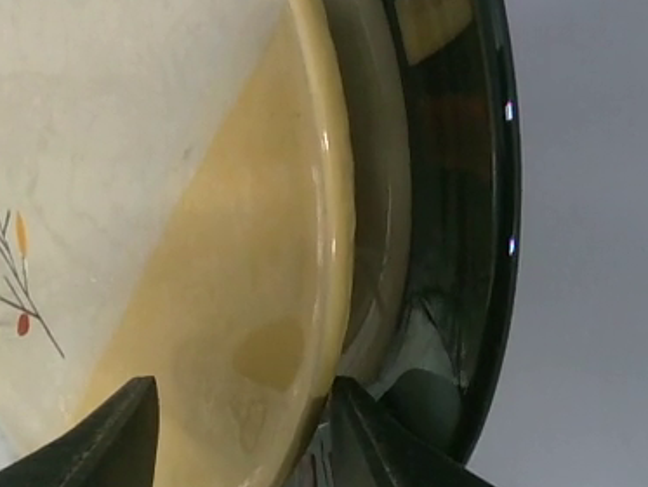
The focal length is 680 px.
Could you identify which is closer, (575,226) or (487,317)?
(487,317)

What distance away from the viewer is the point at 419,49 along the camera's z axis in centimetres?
11.3

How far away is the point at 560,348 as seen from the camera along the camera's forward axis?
24.7 cm

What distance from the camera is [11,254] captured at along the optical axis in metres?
0.207

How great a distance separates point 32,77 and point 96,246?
4.9 cm

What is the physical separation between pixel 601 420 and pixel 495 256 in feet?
0.518

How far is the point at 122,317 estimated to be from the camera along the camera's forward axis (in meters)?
0.176

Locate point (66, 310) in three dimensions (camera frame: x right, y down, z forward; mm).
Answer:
(-75, 19, 192)

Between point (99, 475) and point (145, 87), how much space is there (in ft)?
0.303

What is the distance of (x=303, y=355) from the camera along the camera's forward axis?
0.130 m

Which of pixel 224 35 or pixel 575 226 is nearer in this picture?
pixel 224 35

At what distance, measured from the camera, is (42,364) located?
20.6 cm

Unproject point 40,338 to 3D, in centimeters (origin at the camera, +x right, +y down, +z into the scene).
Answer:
(-8.8, 2.9, 20.5)

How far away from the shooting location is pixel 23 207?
0.198 m

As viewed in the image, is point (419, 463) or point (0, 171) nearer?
point (419, 463)

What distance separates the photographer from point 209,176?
0.143 meters

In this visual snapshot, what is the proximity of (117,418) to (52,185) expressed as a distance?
0.316ft

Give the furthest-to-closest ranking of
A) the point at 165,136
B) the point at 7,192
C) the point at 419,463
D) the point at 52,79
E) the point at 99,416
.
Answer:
1. the point at 7,192
2. the point at 52,79
3. the point at 165,136
4. the point at 99,416
5. the point at 419,463

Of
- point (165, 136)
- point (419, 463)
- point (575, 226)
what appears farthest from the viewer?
point (575, 226)

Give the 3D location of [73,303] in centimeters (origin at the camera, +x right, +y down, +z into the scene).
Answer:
(-7.2, 1.7, 19.0)

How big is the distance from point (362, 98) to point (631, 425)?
162 mm

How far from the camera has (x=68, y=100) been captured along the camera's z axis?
174mm

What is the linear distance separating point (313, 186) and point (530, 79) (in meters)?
0.145
